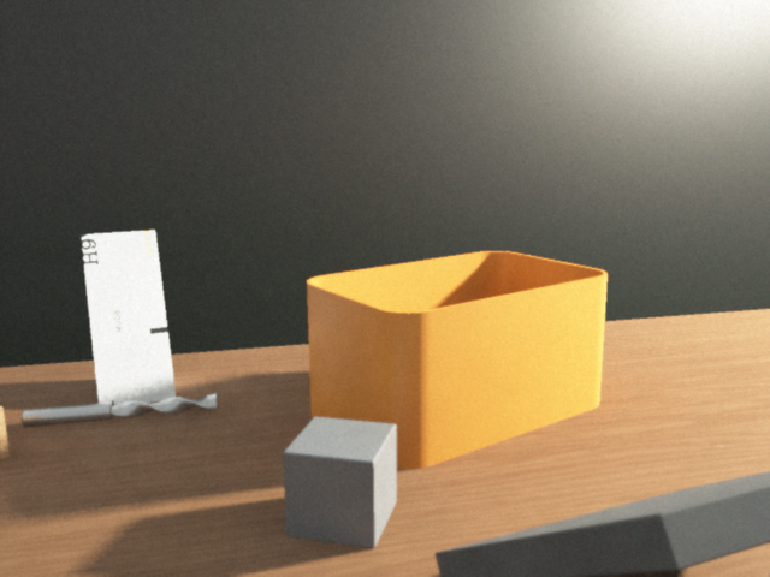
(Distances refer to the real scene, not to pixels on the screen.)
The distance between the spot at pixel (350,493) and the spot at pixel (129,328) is 238 millimeters.
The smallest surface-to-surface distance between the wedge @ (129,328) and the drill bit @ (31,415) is 12 millimeters.
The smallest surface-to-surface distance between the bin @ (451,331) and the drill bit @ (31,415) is 60 millimeters.
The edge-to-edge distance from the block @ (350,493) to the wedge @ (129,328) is 164 millimeters.
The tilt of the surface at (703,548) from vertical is 34°.
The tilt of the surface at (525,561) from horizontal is 90°.
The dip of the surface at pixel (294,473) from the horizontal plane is 90°.
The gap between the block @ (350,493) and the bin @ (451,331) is 34 millimeters.
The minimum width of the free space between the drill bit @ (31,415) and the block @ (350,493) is 127 millimeters.
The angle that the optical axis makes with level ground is 13°.
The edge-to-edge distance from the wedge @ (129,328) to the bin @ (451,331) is 95 millimeters.
